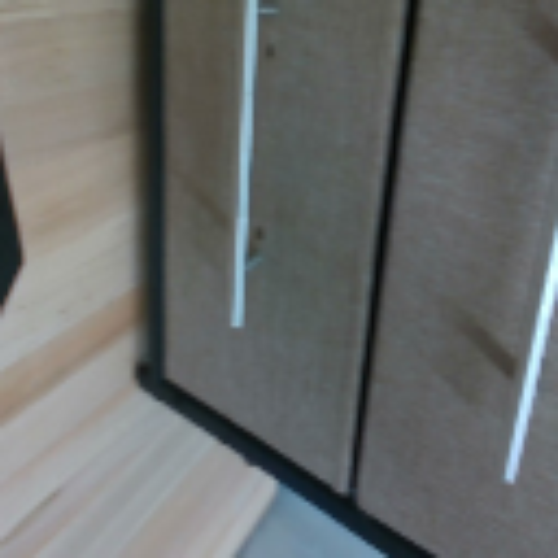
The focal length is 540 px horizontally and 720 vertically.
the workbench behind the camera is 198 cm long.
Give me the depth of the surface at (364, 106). 37 centimeters
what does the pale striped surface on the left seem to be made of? it looks like light-coloured wood.
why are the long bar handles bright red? they aren't red, they're silvery white
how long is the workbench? 198 cm
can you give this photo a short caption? tilted view of brownish cabinet doors with bar handles
